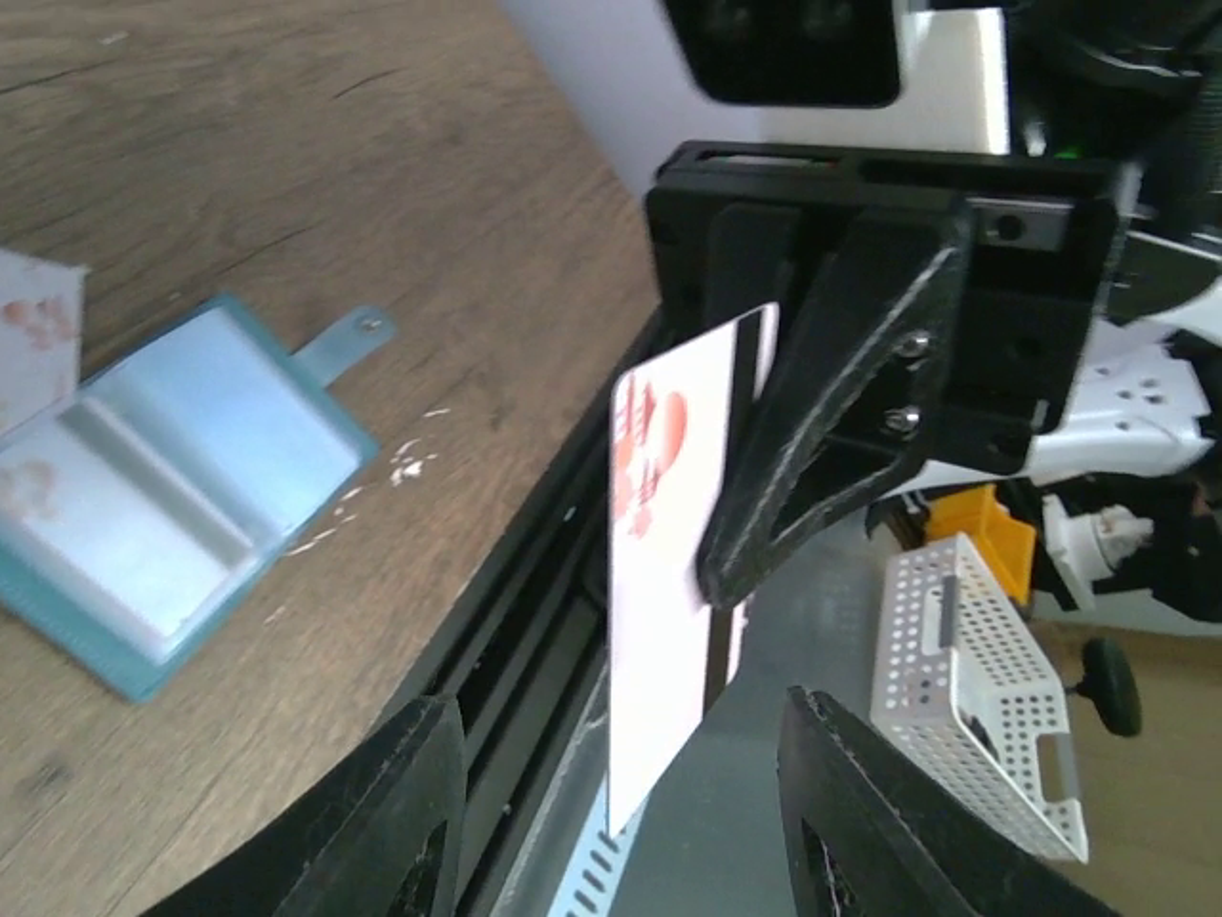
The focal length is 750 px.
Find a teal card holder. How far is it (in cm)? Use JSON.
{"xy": [163, 486], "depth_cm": 29.9}
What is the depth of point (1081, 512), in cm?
130.5
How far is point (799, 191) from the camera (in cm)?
15.6
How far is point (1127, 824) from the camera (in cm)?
248.8
